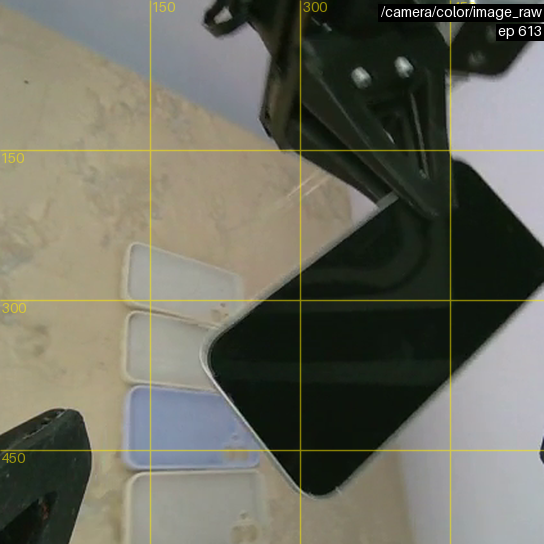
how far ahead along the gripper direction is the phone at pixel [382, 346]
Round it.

Roughly 9 cm.

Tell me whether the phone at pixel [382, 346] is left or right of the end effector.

Right.

